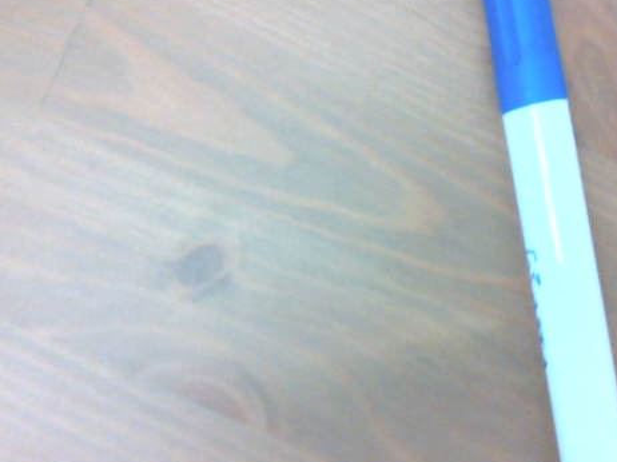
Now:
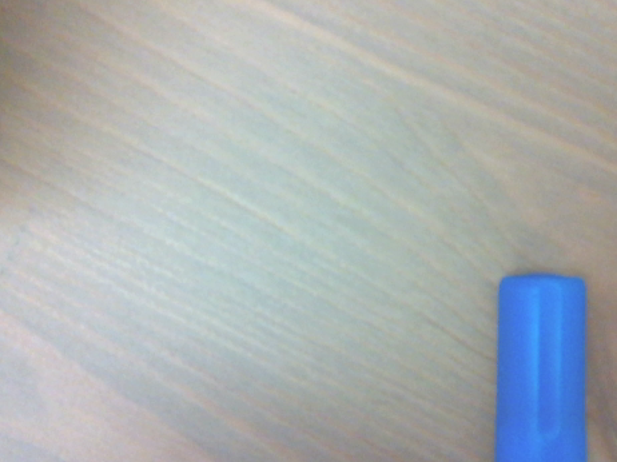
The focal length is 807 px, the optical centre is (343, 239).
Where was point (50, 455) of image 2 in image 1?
[137, 123]
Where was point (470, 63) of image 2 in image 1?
out of view
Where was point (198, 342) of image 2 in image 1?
[243, 35]
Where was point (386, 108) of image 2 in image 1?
out of view
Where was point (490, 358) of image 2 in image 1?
[463, 40]
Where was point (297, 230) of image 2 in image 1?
out of view
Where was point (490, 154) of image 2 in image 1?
out of view
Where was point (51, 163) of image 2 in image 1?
out of view
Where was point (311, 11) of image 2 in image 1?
out of view
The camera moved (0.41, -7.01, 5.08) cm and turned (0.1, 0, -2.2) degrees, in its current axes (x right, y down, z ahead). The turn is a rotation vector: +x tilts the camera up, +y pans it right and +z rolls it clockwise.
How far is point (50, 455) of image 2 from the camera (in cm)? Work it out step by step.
Same point in image 1: (137, 123)
Lens distortion: small
With the camera's turn undone = (137, 123) rotated by (-0.1, 0, 2.2) degrees = (142, 117)
Shift in y = 117 - 455 = -338 px
Pixels from centre = 117 - 239 = -122 px
Depth = (focal length * move down - pixels from centre * move ahead) / shift = (807 * (-7.01) - (-122) * 5.08) / (-338) = (-5657.07 - (-619.76)) / (-338) = -5037.31 / (-338) = 14.9 cm
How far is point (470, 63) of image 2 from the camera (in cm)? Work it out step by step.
Same point in image 1: out of view, so can't triangulate
Depth ≈ 15.0 cm
